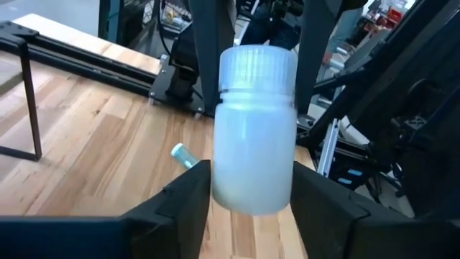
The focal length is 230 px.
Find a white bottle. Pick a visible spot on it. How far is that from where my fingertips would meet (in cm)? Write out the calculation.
Where the fingertips would meet: at (253, 172), depth ≈ 11.0 cm
White bottle: at (254, 129), depth ≈ 8.7 cm
Ahead = object depth - fingertip depth = 8.7 - 11.0 = -2.3 cm
Right of the fingertips ≈ -0.1 cm
Down from the fingertips ≈ -2.0 cm
Distance = √(ahead² + right² + down²) = √((-2.3)² + (-0.1)² + (-2.0)²) = 3.0 cm
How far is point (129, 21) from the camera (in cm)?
164.8
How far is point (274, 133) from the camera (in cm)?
8.8
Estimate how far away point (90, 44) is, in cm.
57.9
